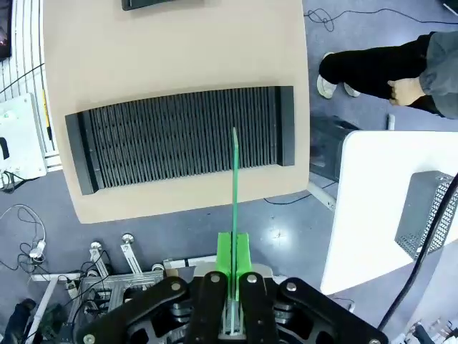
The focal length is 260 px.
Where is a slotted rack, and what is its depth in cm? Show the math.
Pixel: (179, 140)
Edges: (177, 94), (189, 175)
Size in the image = √((189 − 177)² + (175 − 94)²) = 82 px
Real size ≈ 17.4 cm
Distance from the camera = focal length × real size / size in the image = 260 × 17.4 / 82 = 55.2 cm
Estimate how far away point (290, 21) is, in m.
0.500
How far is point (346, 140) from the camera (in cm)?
64.1
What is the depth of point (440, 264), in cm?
270.5
